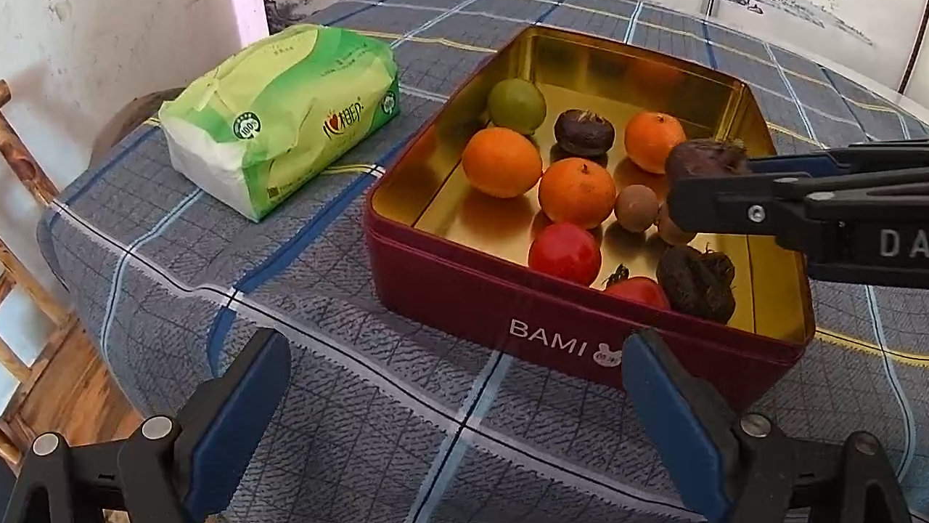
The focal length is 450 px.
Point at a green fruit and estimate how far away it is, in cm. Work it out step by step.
Pixel: (517, 104)
Edges: (489, 95), (546, 114)
Apparent size = sqrt((546 - 489)**2 + (114 - 95)**2) = 60 px
Real size ~ 3.7 cm
Depth = focal length * real size / apparent size = 450 * 3.7 / 60 = 27.8 cm
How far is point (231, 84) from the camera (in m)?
0.22
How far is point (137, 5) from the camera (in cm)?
67.3
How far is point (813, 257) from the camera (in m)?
0.08
